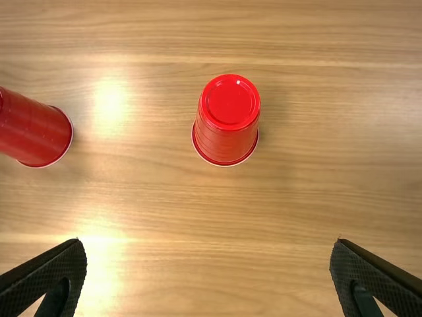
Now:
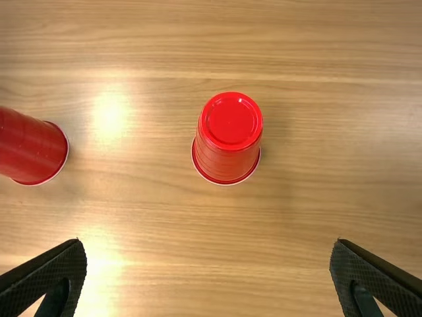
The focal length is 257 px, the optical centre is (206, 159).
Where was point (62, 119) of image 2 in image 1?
[65, 104]
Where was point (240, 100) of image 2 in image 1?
[238, 82]
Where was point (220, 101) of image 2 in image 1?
[219, 83]
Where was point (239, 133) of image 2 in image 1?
[238, 113]
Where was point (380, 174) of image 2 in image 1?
[373, 156]
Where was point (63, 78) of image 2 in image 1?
[65, 63]
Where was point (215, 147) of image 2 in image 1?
[215, 127]
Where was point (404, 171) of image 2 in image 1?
[397, 152]
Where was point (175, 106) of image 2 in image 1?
[176, 90]
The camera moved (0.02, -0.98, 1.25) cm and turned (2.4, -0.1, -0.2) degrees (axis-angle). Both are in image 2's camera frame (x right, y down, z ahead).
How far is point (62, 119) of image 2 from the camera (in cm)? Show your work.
In image 1: (65, 104)
Lens distortion: small
With the camera's turn undone = (65, 104) rotated by (-2.4, 0.1, 0.2) degrees = (67, 115)
Parallax in x = 67 - 62 = 5 px, too small to triangulate
Estimated depth ~ 37.6 cm
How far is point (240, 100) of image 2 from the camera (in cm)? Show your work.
In image 1: (238, 82)
Lens distortion: small
With the camera's turn undone = (238, 82) rotated by (-2.4, 0.1, 0.2) degrees = (238, 94)
Parallax in y = 94 - 100 = -6 px, too small to triangulate
Estimated depth ~ 25.3 cm
